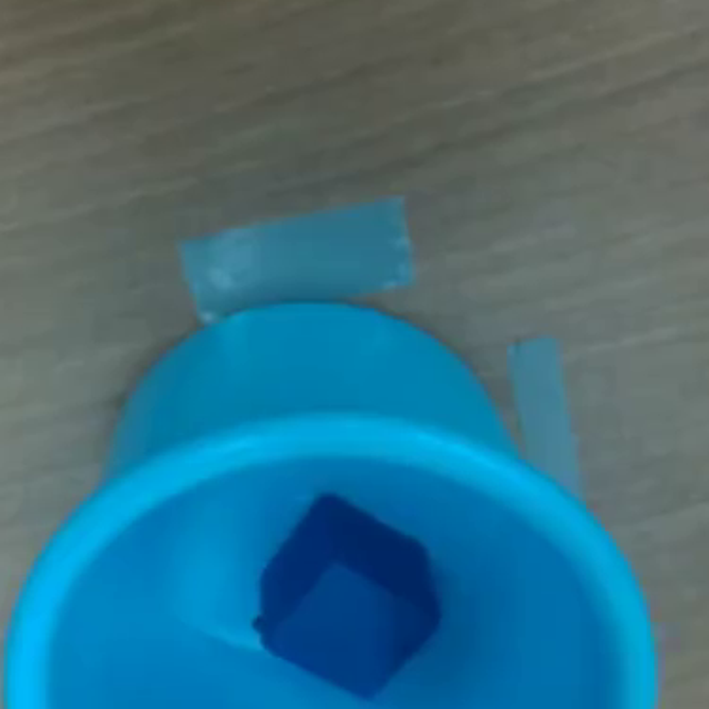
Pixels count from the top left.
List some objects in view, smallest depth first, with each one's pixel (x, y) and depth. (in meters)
- blue tape strip: [356, 250]; 0.225 m
- blue tape strip: [536, 363]; 0.234 m

